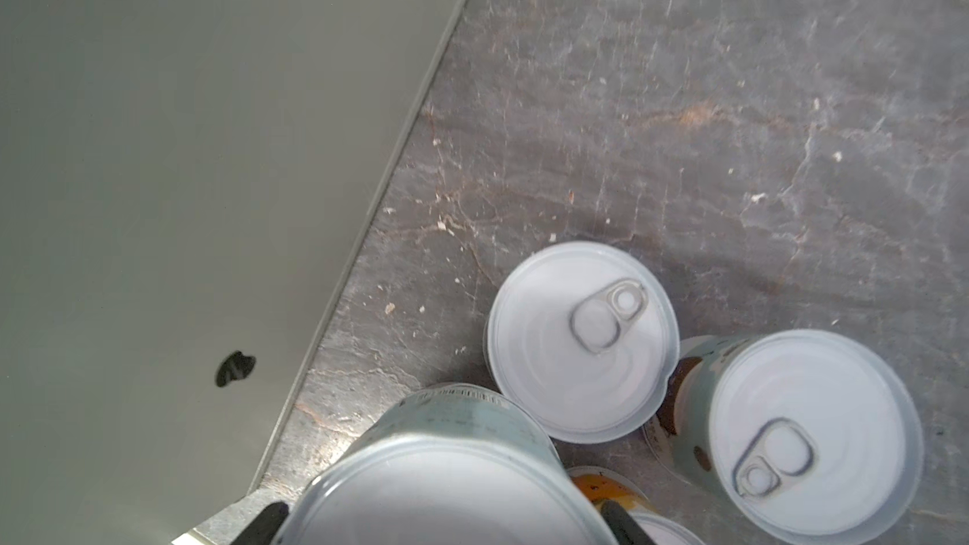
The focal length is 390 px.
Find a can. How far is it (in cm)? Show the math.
Location: (785, 422)
Opposite edges: (751, 519), (837, 335)
Span in pixels = √((837 - 751)² + (519 - 335)²) = 203 px
True span ≈ 7.3 cm
Distance from the camera = focal length · true span / span in pixels = 390 · 7.3 / 203 = 14.0 cm
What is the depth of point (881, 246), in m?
0.205
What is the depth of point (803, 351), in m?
0.147
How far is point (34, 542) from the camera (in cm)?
10.1
